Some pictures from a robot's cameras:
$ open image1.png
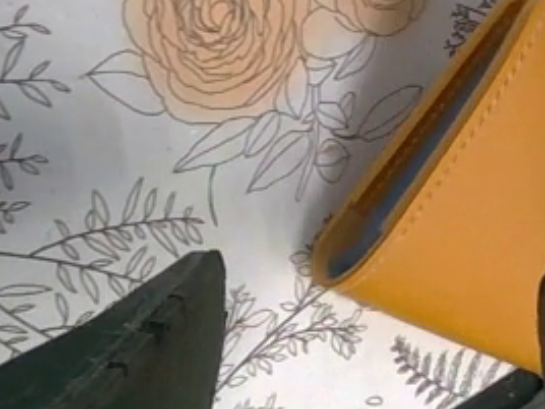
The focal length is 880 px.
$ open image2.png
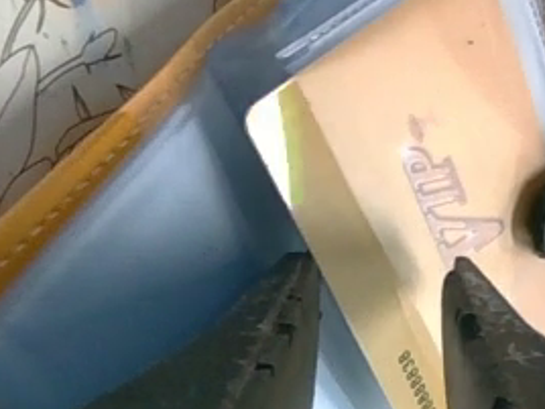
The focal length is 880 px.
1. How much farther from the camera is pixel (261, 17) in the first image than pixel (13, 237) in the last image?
4.8 centimetres
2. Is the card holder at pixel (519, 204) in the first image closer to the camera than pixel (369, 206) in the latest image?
no
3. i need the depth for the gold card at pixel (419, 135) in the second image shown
14.5 centimetres
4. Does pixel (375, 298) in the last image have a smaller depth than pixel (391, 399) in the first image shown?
yes
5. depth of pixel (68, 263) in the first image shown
16.1 centimetres
